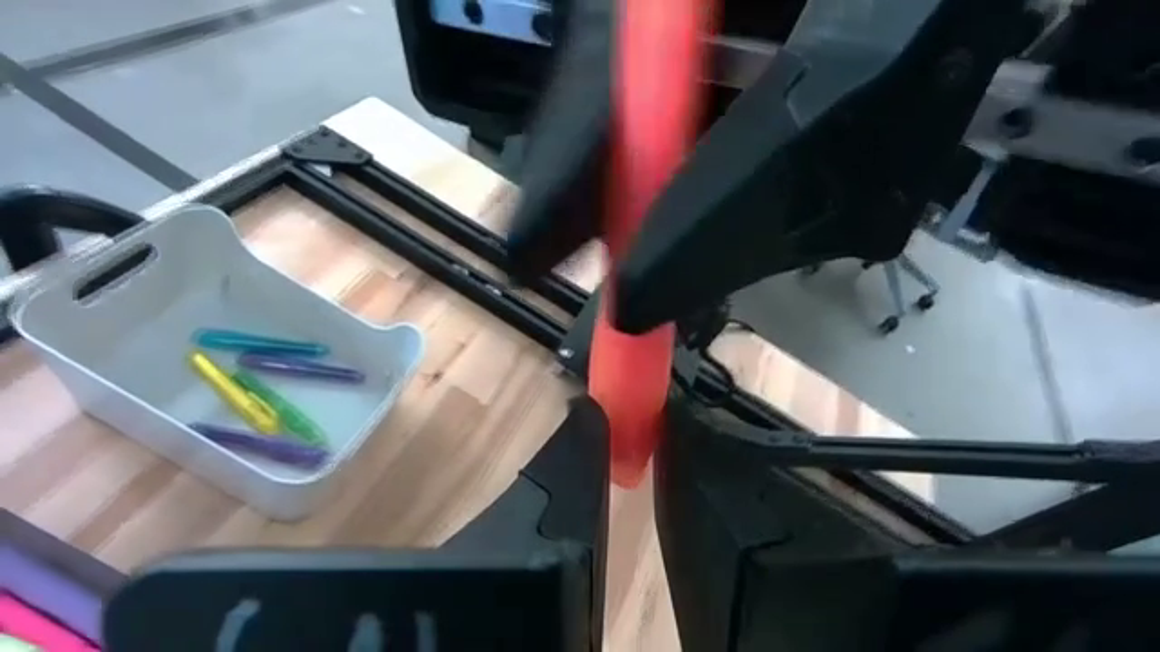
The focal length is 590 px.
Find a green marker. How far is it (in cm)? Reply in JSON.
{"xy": [299, 424], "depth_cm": 41.2}
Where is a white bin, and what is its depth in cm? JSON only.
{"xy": [111, 335], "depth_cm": 38.4}
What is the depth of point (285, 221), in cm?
51.0
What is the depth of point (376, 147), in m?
0.60
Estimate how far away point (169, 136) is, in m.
1.45
